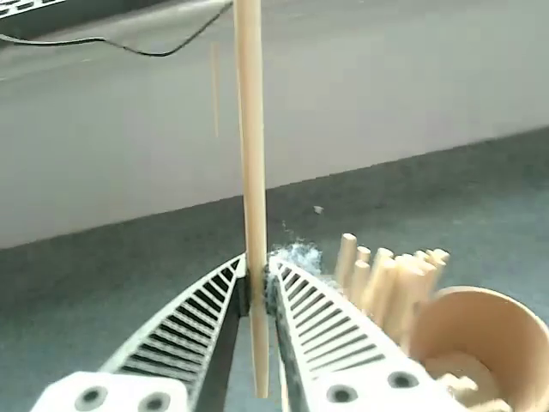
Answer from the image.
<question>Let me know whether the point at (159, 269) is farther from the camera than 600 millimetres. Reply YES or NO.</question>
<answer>NO.</answer>
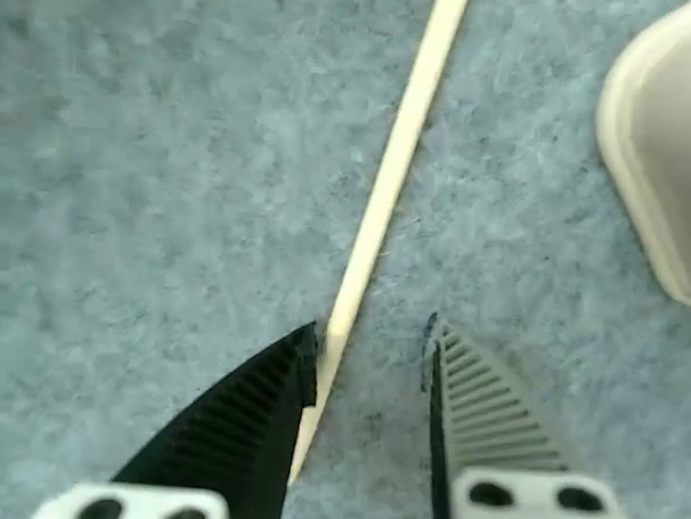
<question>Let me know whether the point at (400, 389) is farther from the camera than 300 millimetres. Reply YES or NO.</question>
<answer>NO.</answer>
